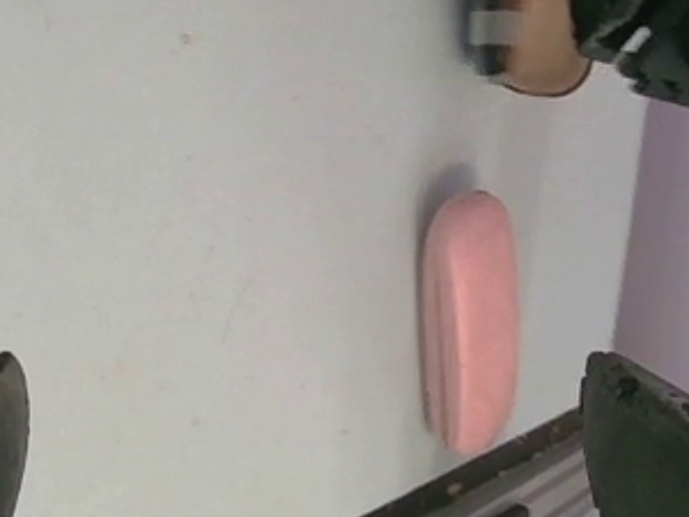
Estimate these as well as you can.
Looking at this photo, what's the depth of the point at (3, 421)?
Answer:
Its depth is about 13.4 cm.
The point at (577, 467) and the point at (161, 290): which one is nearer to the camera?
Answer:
It looks like the point at (161, 290) is nearer.
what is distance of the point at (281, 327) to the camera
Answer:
Roughly 46.5 cm from the viewpoint.
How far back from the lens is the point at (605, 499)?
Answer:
The camera is 13.7 cm from the point at (605, 499).
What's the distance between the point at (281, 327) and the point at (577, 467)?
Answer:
I get 43.8 cm.
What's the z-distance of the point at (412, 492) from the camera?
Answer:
60.4 cm from the camera.
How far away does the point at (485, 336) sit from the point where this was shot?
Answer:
About 56.9 cm from the camera.
